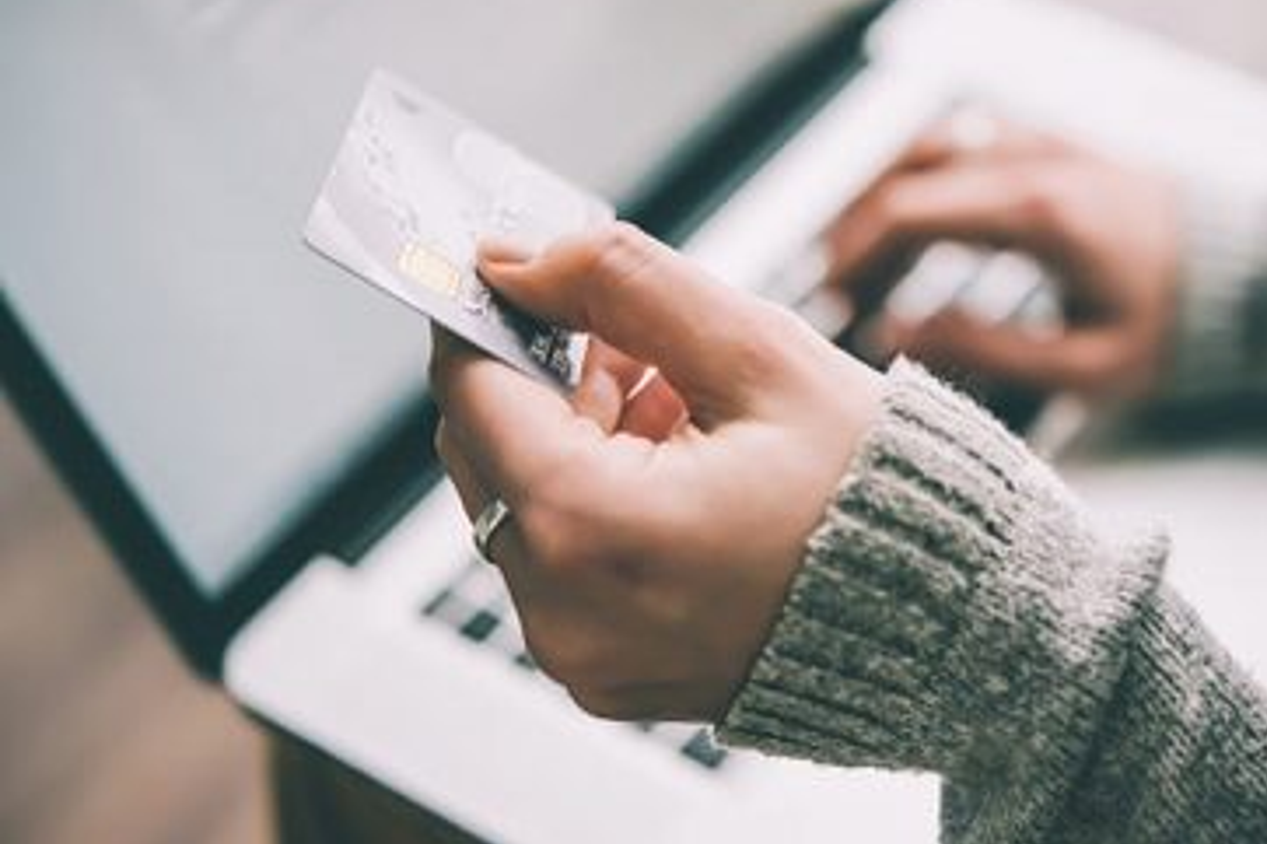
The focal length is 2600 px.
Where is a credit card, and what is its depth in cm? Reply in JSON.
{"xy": [442, 222], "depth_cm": 66.8}
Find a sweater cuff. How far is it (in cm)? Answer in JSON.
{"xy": [901, 593], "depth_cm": 62.3}
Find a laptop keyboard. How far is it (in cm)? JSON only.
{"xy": [852, 334], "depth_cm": 92.6}
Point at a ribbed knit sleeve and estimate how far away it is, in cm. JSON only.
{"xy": [1135, 758], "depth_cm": 63.7}
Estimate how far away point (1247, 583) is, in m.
0.878
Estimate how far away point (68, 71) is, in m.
0.714
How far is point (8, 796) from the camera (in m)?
1.278
